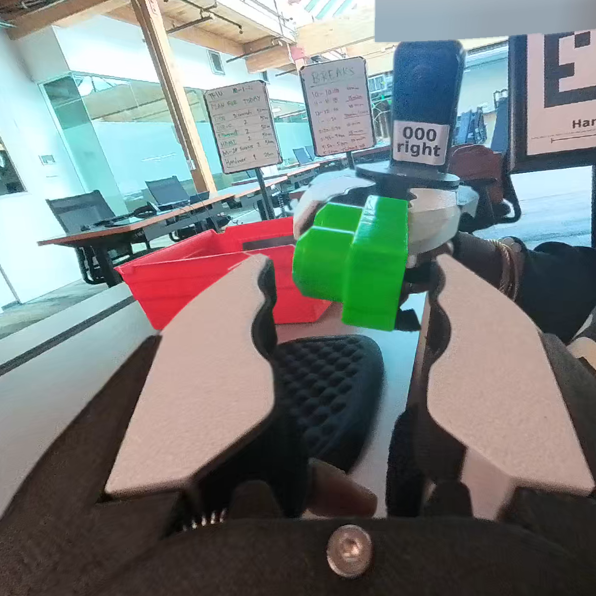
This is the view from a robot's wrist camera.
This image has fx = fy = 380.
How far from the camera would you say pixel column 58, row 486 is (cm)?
6.8
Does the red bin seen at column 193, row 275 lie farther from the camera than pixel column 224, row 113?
no
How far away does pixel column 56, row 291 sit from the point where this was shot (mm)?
5250
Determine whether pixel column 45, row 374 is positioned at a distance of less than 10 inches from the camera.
no
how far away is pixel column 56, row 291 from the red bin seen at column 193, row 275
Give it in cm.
549.0
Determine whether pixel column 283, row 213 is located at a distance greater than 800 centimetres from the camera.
no
